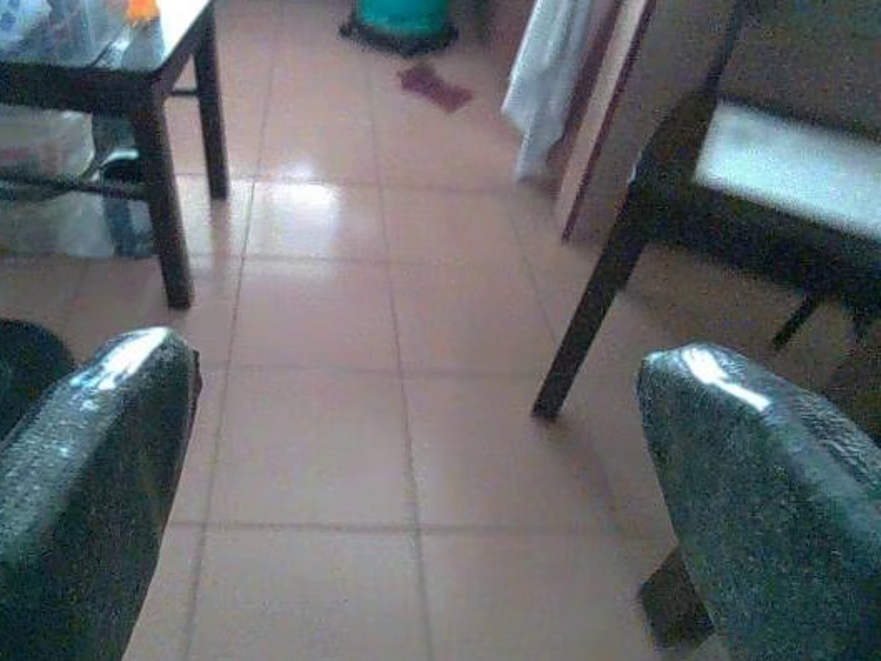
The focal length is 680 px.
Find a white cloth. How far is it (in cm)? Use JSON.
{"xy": [550, 59], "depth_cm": 125.9}
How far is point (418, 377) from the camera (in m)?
1.047
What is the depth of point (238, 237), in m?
1.268
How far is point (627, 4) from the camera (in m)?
1.111
